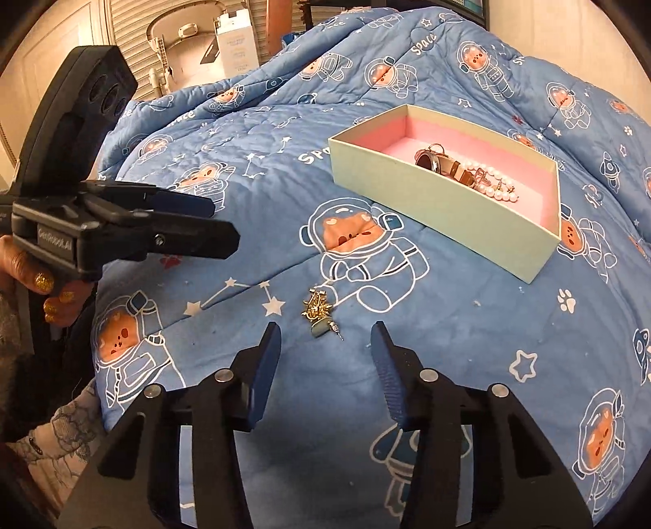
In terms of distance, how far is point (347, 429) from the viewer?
95mm

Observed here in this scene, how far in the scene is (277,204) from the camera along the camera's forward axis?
209 mm

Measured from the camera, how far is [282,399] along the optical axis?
10.6cm

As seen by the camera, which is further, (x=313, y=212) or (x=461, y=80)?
(x=461, y=80)

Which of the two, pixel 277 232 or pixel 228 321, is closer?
pixel 228 321

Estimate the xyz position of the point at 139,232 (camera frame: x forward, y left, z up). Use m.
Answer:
(0.078, 0.073, 0.012)

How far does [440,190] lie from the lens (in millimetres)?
156

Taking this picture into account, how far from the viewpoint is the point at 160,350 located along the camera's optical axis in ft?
0.396

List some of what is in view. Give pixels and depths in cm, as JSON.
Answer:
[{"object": "box", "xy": [427, 191], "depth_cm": 16.5}, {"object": "quilt", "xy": [244, 163], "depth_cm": 27.2}, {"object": "gold earring", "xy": [320, 311], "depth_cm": 14.0}]

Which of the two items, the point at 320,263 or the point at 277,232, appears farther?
the point at 277,232

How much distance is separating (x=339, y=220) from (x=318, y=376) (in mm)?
121

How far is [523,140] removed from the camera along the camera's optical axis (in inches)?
11.44

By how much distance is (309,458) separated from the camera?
0.281 ft

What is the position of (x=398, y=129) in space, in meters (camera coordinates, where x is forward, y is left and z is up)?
(0.274, -0.093, 0.167)

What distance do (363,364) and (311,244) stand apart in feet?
0.303

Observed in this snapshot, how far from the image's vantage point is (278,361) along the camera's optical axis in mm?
121

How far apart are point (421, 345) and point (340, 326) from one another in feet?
0.149

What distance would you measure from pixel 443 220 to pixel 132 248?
19.1 centimetres
